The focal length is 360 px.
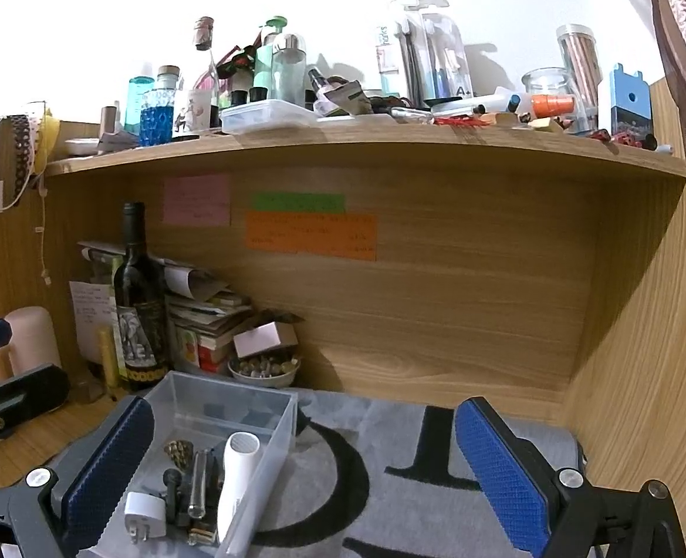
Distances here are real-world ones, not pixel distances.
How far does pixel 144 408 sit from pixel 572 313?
526 millimetres

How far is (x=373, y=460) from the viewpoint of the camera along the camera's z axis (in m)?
0.386

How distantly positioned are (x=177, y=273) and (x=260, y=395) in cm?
21.5

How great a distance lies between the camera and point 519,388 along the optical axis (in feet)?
1.594

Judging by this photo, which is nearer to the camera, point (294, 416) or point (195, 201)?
point (294, 416)

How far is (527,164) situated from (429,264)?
0.686ft

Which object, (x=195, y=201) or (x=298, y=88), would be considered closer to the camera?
(x=298, y=88)

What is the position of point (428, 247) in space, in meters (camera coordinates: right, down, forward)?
(0.119, -0.044, 0.492)

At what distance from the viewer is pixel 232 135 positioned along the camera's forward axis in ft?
0.983

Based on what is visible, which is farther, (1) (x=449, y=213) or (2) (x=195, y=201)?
(2) (x=195, y=201)

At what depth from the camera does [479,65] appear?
431 mm

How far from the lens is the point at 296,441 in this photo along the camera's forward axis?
41.4 centimetres

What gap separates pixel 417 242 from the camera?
495mm

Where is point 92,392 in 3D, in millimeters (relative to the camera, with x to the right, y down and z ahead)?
(-403, 182, 461)

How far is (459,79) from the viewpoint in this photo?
40.0 cm

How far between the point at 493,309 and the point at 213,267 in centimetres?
45.9

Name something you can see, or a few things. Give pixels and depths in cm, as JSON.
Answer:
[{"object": "bin", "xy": [271, 440], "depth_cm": 31.1}]

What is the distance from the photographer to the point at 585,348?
16.53 inches
